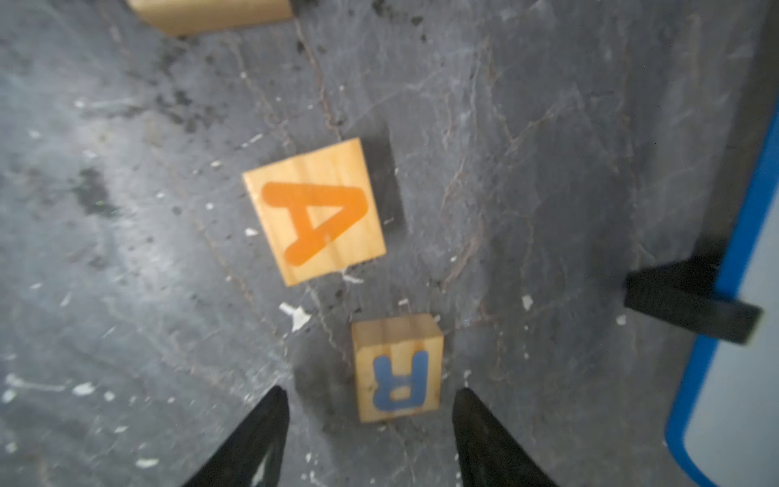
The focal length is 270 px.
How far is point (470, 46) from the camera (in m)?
0.076
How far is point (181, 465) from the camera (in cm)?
10.5
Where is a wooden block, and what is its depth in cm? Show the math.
Pixel: (312, 195)
Opposite edges: (300, 155), (337, 270)
Size in pixels = sqrt((337 - 300)^2 + (270 - 155)^2) = 121 px
Physical size ≈ 2.9 cm
Distance = focal length * physical size / size in pixels = 270 * 2.9 / 121 = 6.5 cm
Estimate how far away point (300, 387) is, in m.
0.103
